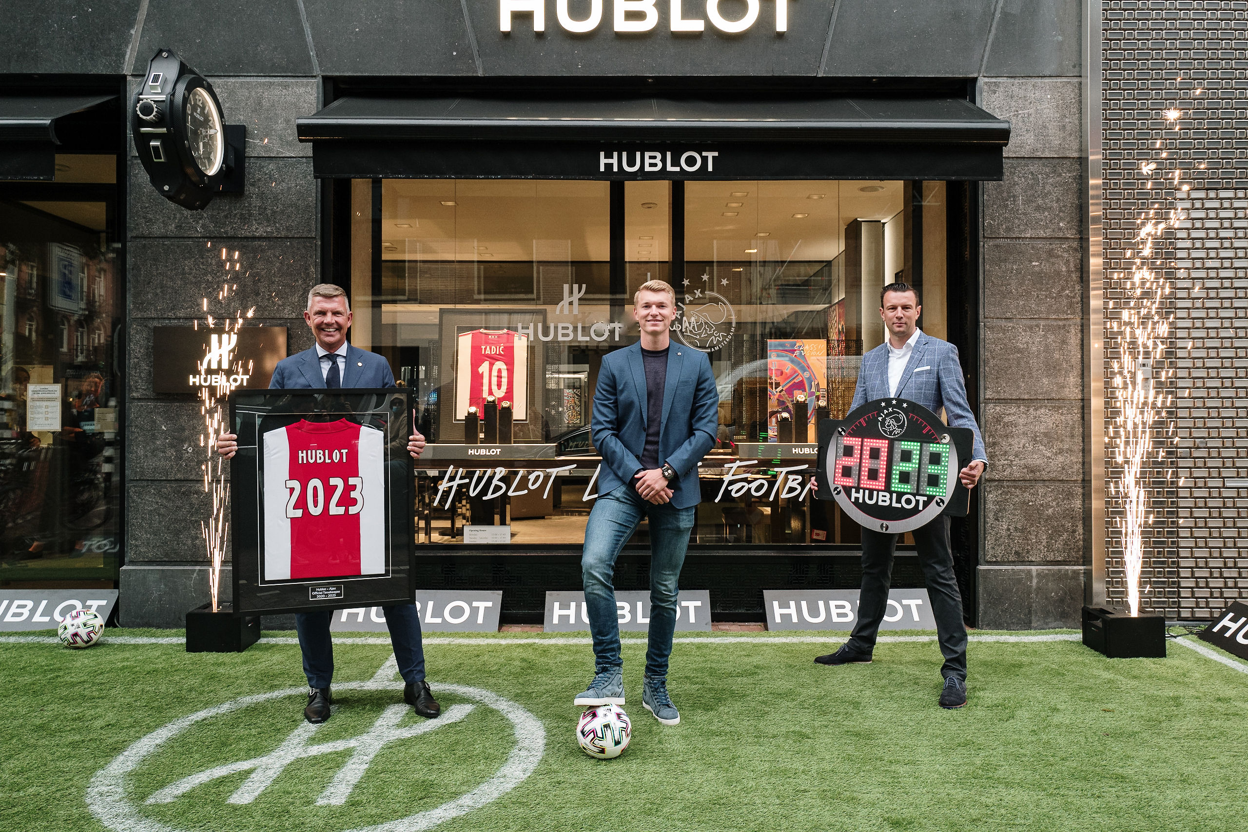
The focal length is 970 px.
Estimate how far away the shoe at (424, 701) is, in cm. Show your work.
Edges: (413, 683), (431, 718)
True size across the view ≈ 17.9 cm
Size in pixels = √((431 − 413)² + (718 − 683)²) = 39 px
Depth = focal length × true size / size in pixels = 970 × 17.9 / 39 = 445.2 cm
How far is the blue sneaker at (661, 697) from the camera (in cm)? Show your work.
Edges: (646, 673), (666, 725)
True size across the view ≈ 25.0 cm
Size in pixels = √((666 − 646)² + (725 − 673)²) = 56 px
Depth = focal length × true size / size in pixels = 970 × 25.0 / 56 = 433.0 cm
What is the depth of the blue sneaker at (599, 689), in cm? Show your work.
Edges: (573, 700), (625, 700)
True size across the view ≈ 20.7 cm
Size in pixels = 625 − 573 = 52 px
Depth = focal length × true size / size in pixels = 970 × 20.7 / 52 = 386.1 cm
